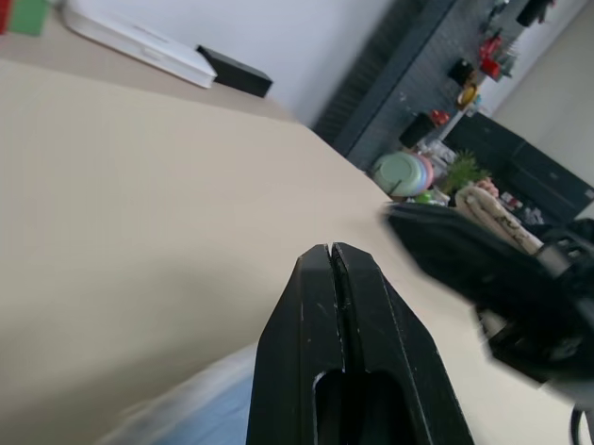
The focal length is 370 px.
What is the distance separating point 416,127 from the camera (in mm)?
1281

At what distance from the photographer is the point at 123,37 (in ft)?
1.550

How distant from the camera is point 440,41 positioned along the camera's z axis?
1.030m

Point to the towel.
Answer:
[188, 406]

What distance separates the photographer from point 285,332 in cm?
6.5

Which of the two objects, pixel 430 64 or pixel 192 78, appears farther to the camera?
pixel 430 64

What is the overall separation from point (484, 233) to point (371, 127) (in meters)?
0.992

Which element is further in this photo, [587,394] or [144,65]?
[144,65]

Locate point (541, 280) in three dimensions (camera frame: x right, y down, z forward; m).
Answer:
(0.095, 0.023, 0.143)

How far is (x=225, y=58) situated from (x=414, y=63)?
58.3cm

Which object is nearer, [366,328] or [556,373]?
[366,328]

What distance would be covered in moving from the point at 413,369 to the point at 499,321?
11.7 centimetres

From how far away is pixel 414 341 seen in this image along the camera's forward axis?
65mm

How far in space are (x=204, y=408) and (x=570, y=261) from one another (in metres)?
0.158

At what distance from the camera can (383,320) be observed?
66mm

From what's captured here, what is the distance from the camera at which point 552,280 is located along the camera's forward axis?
0.469 feet

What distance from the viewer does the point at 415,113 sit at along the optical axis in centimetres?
127.1

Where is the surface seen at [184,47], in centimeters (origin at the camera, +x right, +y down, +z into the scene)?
(-17.8, -27.6, 58.1)
